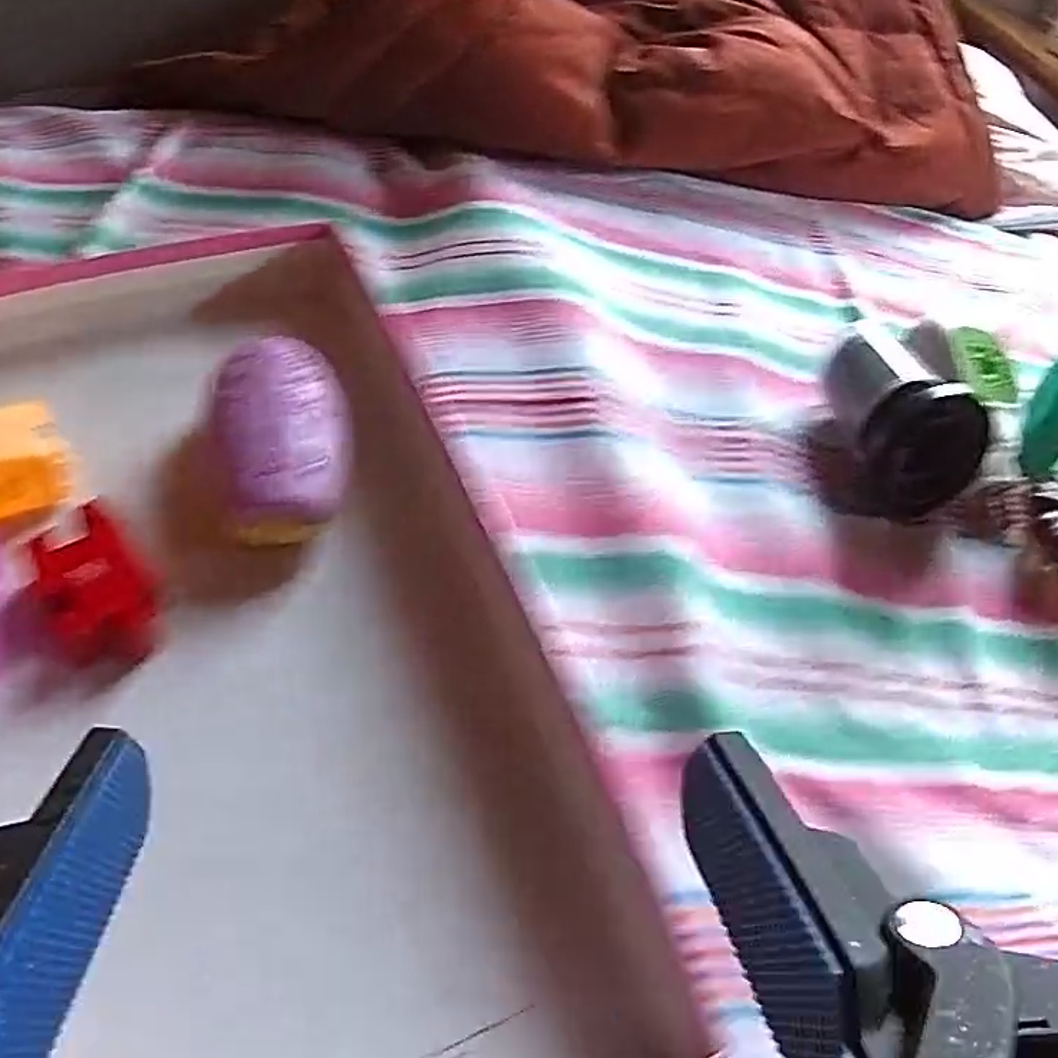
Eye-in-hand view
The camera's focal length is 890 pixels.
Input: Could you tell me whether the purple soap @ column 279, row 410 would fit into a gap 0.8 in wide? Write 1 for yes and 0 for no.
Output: 0
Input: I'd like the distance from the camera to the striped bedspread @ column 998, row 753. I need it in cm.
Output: 23.1 cm
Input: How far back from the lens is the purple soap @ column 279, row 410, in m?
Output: 0.255 m
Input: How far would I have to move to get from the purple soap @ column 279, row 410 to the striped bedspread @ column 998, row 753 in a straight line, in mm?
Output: 253 mm
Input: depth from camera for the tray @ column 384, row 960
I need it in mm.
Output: 183 mm
